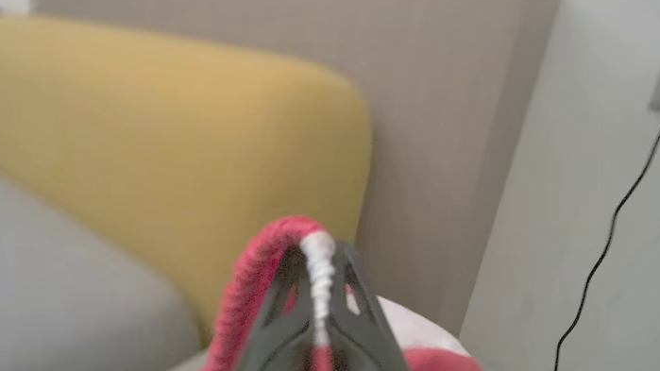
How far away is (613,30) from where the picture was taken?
898 millimetres

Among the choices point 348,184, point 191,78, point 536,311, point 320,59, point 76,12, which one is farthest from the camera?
point 76,12

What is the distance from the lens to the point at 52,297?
0.568 meters

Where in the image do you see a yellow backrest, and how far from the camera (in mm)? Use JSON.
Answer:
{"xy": [138, 143], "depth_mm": 769}

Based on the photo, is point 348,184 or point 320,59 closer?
point 348,184

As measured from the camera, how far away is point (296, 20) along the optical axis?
0.944 m

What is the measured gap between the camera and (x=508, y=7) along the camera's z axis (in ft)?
2.383

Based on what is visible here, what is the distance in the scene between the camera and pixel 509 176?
1016 mm

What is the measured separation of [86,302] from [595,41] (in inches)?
39.05

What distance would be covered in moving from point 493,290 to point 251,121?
729 mm

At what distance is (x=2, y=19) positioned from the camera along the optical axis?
1.158m

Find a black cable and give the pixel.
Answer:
[613,225]

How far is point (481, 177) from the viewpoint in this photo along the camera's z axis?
81.1 centimetres

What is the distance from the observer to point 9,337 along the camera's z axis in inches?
19.30

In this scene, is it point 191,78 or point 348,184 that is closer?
point 191,78

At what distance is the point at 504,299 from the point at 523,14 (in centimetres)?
63.1

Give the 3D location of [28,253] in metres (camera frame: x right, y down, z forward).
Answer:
(-0.445, 0.100, 0.657)

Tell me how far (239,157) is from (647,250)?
0.807 m

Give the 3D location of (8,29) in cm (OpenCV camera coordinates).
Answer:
(-75.9, -37.0, 107.8)

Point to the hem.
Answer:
(317, 275)
